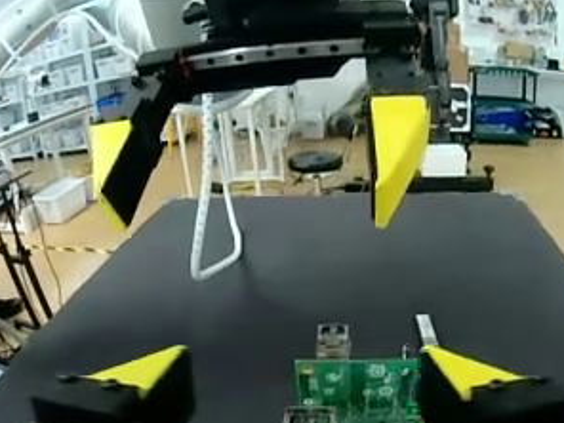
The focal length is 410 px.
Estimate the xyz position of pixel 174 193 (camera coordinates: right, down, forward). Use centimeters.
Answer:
(-82.4, -13.7, 300.5)

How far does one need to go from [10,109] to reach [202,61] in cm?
521.1

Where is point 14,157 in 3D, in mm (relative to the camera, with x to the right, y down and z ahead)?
(-3988, -784, 4974)

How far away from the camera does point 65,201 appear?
279.5 centimetres

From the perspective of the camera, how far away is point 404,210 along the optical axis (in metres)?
0.648

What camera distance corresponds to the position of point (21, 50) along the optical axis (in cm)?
55.9

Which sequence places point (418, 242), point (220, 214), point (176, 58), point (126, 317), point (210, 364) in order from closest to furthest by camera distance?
1. point (176, 58)
2. point (210, 364)
3. point (126, 317)
4. point (418, 242)
5. point (220, 214)

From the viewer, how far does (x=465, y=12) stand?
142.30 inches

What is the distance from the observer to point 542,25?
3460 millimetres

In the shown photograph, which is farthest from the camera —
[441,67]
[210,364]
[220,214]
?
[441,67]

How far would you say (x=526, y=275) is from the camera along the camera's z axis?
43.5cm

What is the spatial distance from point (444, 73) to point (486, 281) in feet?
7.058

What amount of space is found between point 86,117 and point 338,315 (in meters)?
3.974

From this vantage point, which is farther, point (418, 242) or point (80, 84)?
point (80, 84)

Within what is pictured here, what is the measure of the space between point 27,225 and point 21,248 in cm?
165.6

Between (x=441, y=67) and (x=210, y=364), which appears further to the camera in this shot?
(x=441, y=67)

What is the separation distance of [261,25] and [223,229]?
0.492m

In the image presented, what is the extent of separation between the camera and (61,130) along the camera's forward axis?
4566 mm

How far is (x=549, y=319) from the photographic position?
1.170ft

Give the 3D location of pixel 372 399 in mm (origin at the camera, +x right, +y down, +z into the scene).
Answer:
(43, 94, 181)

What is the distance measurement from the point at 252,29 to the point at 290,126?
3.651 m

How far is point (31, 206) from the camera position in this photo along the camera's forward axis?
8.808ft

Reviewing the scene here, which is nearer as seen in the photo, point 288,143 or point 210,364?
point 210,364
